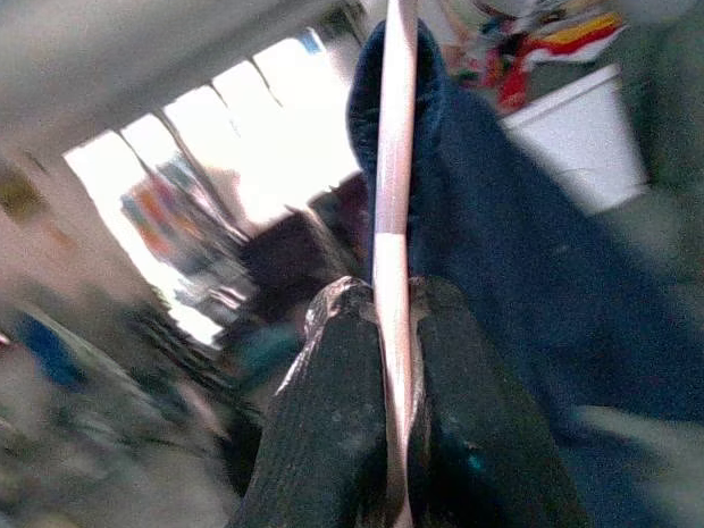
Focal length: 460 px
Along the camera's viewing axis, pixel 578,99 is 0.883 m out.
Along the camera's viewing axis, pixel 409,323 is 0.079 m out.
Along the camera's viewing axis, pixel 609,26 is 1.085 m out.
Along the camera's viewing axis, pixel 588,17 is 1.105 m out.
